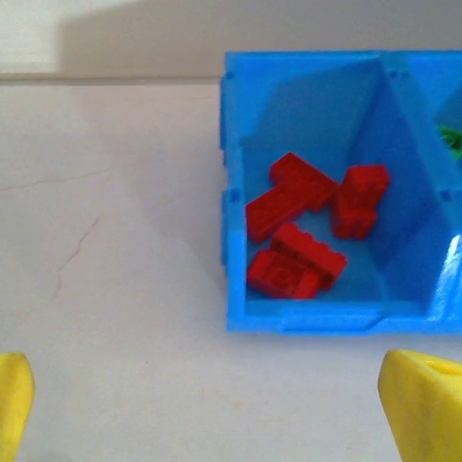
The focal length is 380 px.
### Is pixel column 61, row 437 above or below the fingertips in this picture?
below

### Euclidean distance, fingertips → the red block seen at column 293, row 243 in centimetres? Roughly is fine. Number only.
25

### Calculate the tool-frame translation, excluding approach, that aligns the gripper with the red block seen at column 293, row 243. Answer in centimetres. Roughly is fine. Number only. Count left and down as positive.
(-8, 8)

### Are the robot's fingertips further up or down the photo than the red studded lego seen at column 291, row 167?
down

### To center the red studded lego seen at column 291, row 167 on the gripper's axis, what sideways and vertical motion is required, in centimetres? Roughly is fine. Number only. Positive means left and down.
(-9, 4)

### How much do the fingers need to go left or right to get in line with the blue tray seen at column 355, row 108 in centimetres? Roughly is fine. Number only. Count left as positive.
-16

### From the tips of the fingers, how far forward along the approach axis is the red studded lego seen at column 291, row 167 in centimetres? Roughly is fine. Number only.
31

